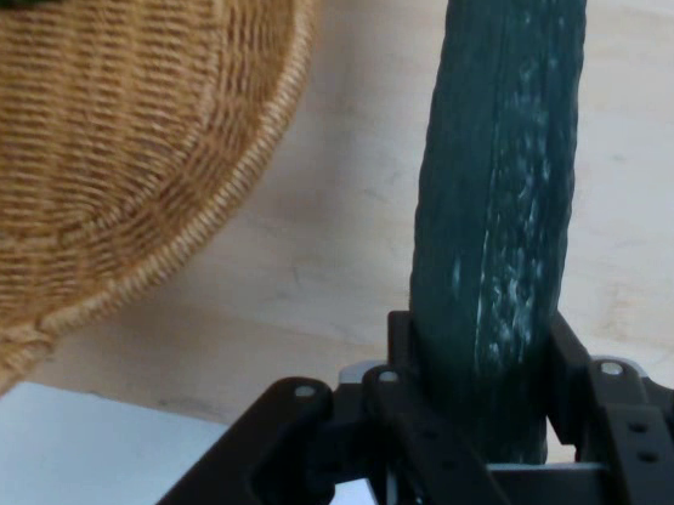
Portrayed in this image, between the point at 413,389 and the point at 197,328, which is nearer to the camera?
the point at 413,389

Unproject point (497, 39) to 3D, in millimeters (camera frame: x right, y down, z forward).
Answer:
(35, -47, 162)

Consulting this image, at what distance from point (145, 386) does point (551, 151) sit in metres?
0.211

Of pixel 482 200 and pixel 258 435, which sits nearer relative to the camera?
pixel 258 435

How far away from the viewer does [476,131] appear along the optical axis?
0.165m

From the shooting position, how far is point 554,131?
0.163 metres

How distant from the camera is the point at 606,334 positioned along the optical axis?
1.007ft

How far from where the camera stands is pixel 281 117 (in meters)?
0.249

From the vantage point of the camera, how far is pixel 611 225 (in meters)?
0.312

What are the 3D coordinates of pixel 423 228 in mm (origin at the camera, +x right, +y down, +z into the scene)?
(21, -6, 178)

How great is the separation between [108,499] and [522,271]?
0.727 ft

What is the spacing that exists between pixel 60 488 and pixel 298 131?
18.1cm

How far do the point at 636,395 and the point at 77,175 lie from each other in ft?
0.830

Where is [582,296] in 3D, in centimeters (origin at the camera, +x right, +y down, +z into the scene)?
(10.4, 1.9, 30.9)

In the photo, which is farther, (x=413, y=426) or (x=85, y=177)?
(x=85, y=177)

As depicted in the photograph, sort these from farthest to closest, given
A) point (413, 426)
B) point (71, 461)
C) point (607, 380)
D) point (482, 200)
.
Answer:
point (71, 461), point (482, 200), point (607, 380), point (413, 426)

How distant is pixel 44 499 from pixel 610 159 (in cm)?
27.9

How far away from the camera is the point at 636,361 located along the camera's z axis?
0.998 ft

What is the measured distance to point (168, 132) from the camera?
0.318 metres

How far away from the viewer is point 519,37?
0.160 metres

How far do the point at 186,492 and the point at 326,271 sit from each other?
20.5 cm

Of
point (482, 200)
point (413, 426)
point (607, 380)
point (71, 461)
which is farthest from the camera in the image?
point (71, 461)

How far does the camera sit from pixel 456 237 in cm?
16.9
